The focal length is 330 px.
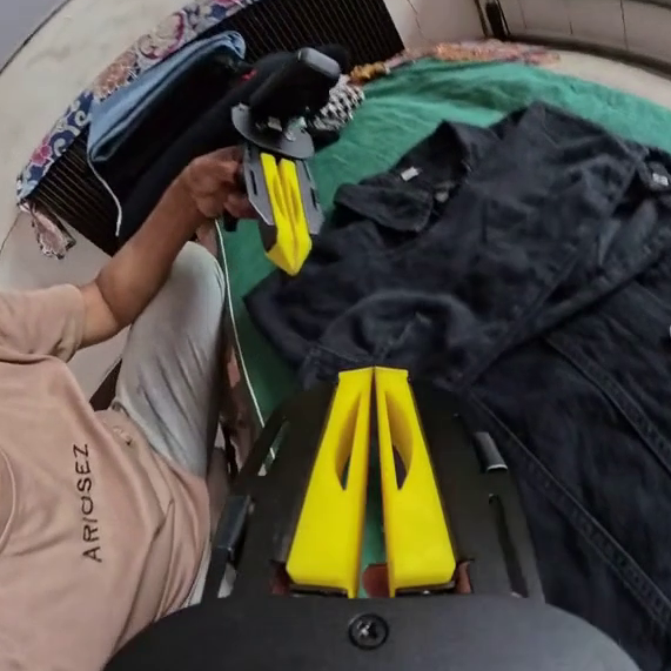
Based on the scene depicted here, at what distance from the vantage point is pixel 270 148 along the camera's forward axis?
26.3cm

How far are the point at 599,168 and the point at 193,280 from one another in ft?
1.887

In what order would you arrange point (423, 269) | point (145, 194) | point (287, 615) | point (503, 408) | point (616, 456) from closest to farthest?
point (287, 615) < point (616, 456) < point (503, 408) < point (423, 269) < point (145, 194)

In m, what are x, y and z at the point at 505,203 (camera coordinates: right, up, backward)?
(0.179, 0.149, -0.317)

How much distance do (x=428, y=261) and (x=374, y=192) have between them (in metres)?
0.161

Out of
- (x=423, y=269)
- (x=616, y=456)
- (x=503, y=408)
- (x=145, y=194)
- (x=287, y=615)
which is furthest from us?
(x=145, y=194)

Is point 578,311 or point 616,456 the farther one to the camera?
point 578,311

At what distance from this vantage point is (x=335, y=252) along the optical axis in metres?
0.403

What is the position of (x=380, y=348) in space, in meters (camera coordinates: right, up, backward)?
(0.039, -0.011, -0.291)

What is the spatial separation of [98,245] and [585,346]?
1.653m

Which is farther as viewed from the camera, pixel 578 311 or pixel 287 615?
pixel 578 311

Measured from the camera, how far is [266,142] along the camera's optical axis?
26.3 centimetres

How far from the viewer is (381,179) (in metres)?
0.469

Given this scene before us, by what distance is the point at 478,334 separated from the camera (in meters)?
0.264

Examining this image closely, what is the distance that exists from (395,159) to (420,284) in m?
0.314

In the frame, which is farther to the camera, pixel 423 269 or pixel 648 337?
pixel 423 269

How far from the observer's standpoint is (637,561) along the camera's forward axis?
11.6 centimetres

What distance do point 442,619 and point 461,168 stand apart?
469 mm

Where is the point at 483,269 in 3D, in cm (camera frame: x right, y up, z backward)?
(13.8, 6.6, -29.2)

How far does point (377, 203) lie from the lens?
0.421m

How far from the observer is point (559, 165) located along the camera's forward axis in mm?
317

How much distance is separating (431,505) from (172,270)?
0.547 metres

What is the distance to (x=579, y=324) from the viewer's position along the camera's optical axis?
0.751ft
